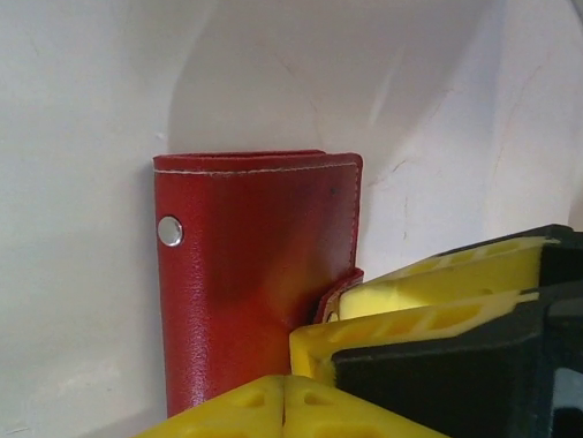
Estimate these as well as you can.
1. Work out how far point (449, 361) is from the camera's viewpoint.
Depth: 7.5 cm.
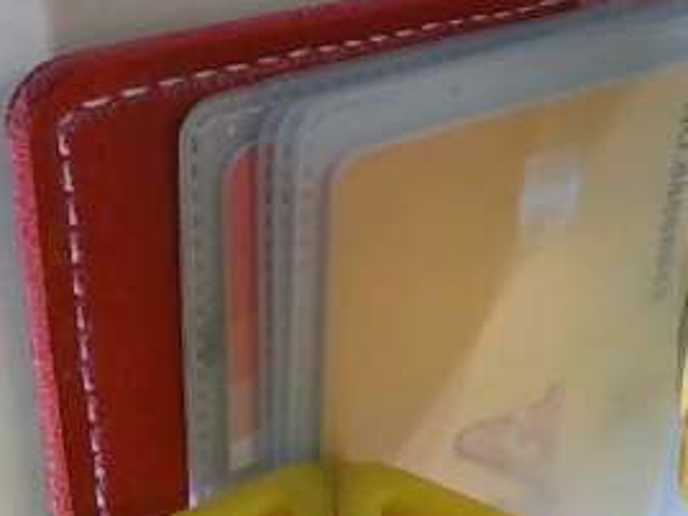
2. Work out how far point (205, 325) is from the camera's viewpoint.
Depth: 8.5 cm.
